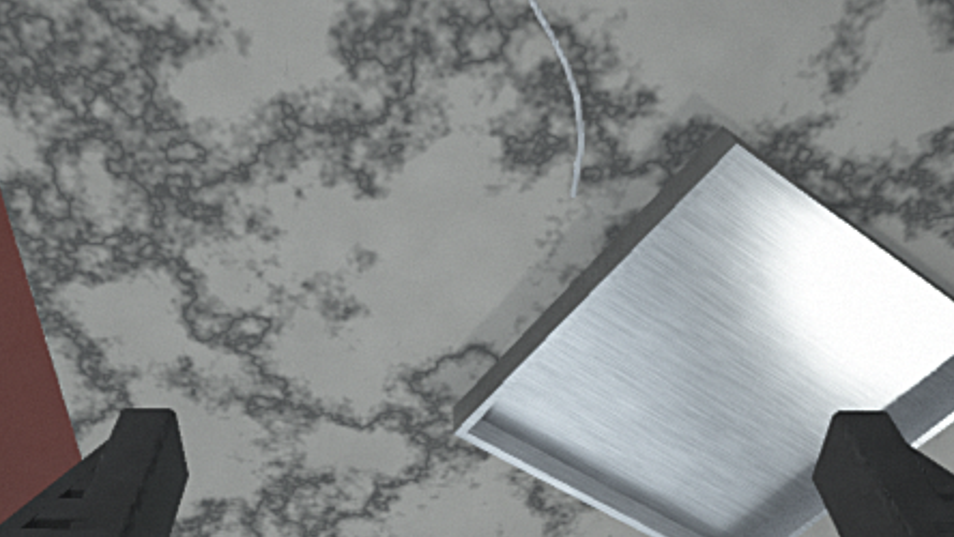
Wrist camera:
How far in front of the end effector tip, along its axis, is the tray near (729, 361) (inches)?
About 11.3 in, forward only.

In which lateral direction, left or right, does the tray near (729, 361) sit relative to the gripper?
I'm going with right.

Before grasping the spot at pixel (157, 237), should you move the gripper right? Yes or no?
no

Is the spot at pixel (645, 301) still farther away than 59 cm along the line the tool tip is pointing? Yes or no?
no

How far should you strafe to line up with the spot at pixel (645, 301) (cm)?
Maybe 10.7 cm right.

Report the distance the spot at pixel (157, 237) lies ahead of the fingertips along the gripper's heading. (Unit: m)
I'd say 0.285 m.

